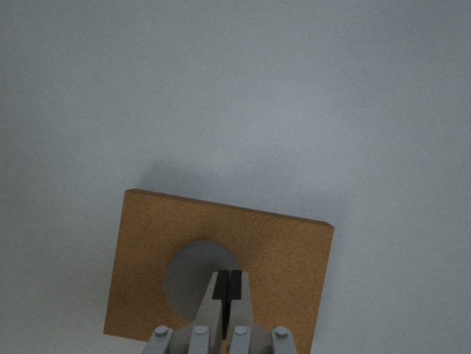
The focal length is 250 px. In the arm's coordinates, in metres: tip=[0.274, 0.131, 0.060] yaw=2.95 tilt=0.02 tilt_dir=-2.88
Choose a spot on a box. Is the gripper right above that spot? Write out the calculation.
Box: at (250, 234)
Spot straight below the gripper: (234, 239)
Gap right in the image ≈ 0.016 m
Gap up in the image ≈ 0.004 m
Image right, in the arm's axes = (cos(yaw), sin(yaw)) = (cos(2.95), sin(2.95)) = (-0.982, 0.190)
Image up, in the arm's axes = (-sin(yaw), cos(yaw)) = (-0.190, -0.982)
Move = gap right × image right + gap up × image up = 0.016 × (-0.982, 0.190) + 0.004 × (-0.190, -0.982) = (-0.016, -0.001) m
Goal = tip + move = (0.274, 0.131) + (-0.016, -0.001) = (0.258, 0.130) m
Length of the move = √((-0.016)² + (-0.001)²) = 0.016 m
Lined up (within 0.02 m)? 0.016 < 0.02, so yes
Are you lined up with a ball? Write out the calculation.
Ball: at (194, 275)
Spot straight below the gripper: (234, 239)
Gap right in the image ≈ -0.029 m
Gap up in the image ≈ -0.009 m
Image right, in the arm's axes = (cos(yaw), sin(yaw)) = (cos(2.95), sin(2.95)) = (-0.982, 0.190)
Image up, in the arm's axes = (-sin(yaw), cos(yaw)) = (-0.190, -0.982)
Move = gap right × image right + gap up × image up = -0.029 × (-0.982, 0.190) + (-0.009) × (-0.190, -0.982) = (0.030, 0.003) m
Goal = tip + move = (0.274, 0.131) + (0.030, 0.003) = (0.304, 0.134) m
Length of the move = √(0.030² + 0.003²) = 0.030 m
Lined up (within 0.02 m)? 0.030 ≥ 0.02, so no
